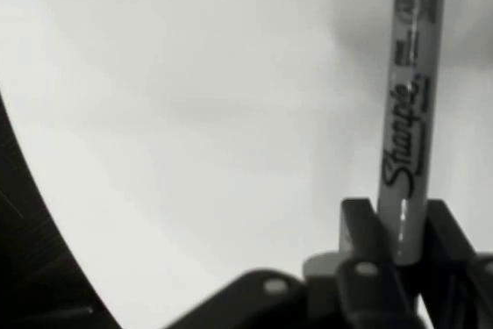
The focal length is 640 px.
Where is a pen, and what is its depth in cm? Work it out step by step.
Location: (414, 65)
Endpoints: (389, 67), (437, 71)
Span in pixels = √((437 − 389)² + (71 − 67)²) = 48 px
Real span ≈ 1.1 cm
Depth = focal length × real span / span in pixels = 640 × 1.1 / 48 = 14.7 cm
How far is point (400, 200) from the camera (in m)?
0.150
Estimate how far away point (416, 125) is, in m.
0.148
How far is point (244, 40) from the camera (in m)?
0.227
